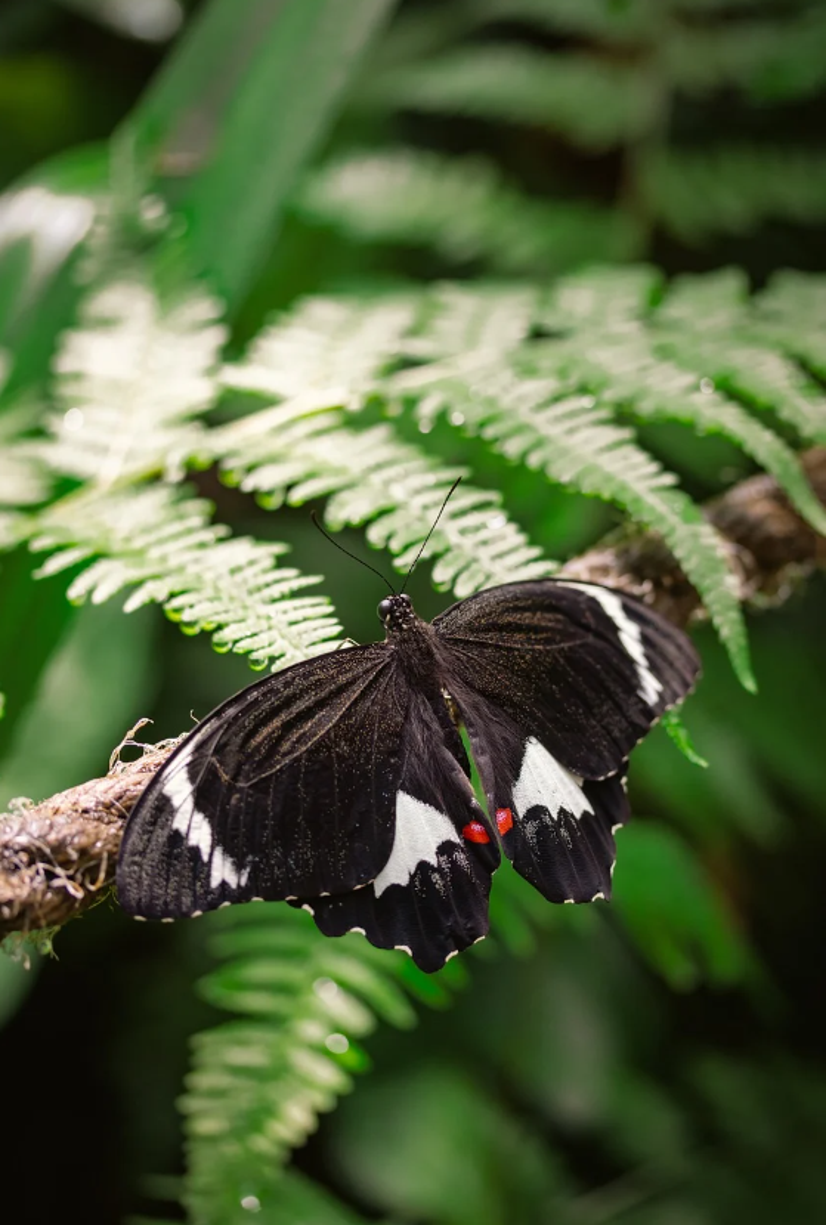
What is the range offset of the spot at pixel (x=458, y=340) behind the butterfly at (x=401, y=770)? 8.3 cm
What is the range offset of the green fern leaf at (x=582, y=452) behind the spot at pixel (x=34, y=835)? 6.9 cm
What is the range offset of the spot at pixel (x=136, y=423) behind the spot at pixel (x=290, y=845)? 7.9 cm
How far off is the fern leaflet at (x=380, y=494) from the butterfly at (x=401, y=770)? 5.6 cm
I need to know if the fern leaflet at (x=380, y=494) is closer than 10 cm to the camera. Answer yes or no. no
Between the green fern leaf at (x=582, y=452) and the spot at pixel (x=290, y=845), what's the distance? 9.2 cm
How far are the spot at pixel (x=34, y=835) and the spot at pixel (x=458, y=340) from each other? 16.8 cm
